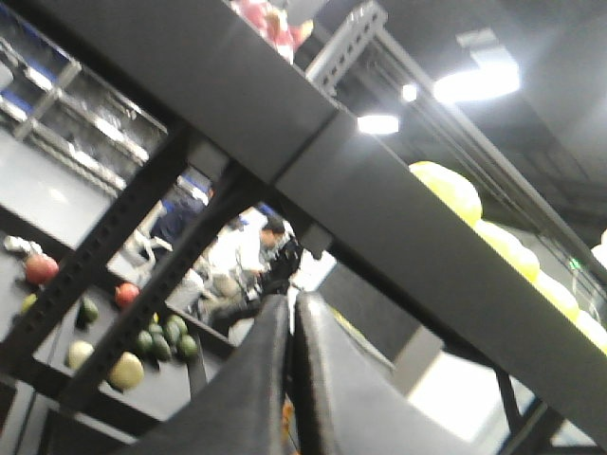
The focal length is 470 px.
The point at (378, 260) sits forty-nine centimetres from the camera.
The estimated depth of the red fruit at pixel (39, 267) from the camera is one hundred twenty-four centimetres.
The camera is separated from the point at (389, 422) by seven centimetres.
